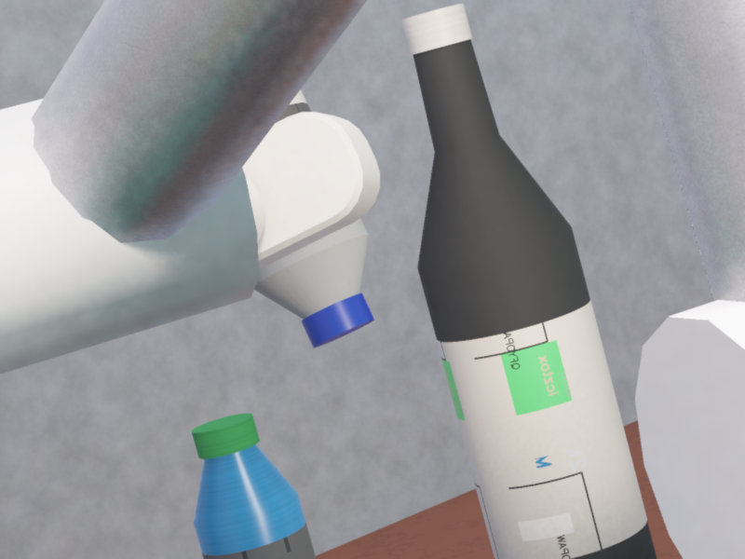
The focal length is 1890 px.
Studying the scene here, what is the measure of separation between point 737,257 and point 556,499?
0.457m

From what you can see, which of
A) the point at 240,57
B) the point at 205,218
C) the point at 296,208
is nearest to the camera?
the point at 240,57

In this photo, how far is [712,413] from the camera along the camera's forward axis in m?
0.434

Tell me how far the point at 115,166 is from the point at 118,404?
3.051 metres

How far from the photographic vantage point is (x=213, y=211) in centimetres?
59.2

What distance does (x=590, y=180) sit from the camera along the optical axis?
4.189m

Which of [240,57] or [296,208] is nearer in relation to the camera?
[240,57]

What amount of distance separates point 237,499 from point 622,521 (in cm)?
18.0

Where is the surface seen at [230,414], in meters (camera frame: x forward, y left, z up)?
(3.696, 0.277, -0.263)

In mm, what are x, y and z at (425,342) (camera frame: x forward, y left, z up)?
(3940, -110, -131)

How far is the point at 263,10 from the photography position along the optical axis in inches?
20.44

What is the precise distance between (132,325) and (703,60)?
24.5cm

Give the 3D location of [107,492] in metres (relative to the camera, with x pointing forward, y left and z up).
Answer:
(3.553, 0.498, -0.400)

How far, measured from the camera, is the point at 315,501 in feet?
12.417

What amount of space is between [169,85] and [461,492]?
11.398 feet

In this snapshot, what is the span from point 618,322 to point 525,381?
11.068 feet

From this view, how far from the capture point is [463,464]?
13.040 feet

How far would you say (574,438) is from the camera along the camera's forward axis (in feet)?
2.872

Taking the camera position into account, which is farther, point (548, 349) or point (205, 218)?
point (548, 349)

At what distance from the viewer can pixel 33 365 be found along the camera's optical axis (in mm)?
3489

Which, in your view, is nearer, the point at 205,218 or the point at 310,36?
the point at 310,36

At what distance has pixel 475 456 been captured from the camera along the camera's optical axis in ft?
2.941

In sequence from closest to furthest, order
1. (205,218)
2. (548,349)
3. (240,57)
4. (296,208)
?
(240,57), (205,218), (296,208), (548,349)
